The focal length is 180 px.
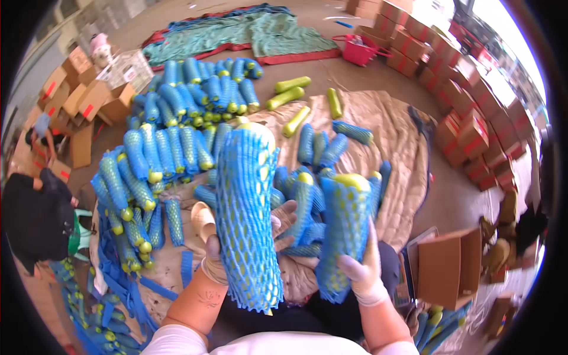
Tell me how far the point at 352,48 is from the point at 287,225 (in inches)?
53.88

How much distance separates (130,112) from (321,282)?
1431 millimetres

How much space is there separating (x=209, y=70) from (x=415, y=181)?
4.303ft

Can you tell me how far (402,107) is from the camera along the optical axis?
0.99m

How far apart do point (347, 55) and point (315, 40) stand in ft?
1.19

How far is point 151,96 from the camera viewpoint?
75.8 cm

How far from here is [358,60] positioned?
1073 mm

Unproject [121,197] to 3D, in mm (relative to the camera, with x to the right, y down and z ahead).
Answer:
(-585, 97, 495)

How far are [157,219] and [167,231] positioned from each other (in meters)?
0.08

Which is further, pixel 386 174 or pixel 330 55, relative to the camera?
pixel 330 55

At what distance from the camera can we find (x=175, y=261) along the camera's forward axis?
0.64 m

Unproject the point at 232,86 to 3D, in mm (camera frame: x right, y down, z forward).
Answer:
(-246, -479, 917)

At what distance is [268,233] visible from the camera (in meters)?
0.20

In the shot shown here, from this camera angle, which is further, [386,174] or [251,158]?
[386,174]

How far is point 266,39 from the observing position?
1.23m

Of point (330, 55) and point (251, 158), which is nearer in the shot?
point (251, 158)

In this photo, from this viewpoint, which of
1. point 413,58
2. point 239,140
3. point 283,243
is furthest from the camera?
point 413,58

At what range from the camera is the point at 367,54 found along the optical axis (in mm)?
1014

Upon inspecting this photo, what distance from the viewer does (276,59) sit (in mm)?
1133

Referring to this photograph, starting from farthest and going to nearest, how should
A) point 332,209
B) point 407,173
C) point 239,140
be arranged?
point 407,173 > point 332,209 > point 239,140

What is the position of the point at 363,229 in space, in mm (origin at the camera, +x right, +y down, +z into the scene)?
(131, 86, 240)

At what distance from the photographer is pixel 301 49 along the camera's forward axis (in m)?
1.23

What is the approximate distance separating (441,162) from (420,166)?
0.32 metres
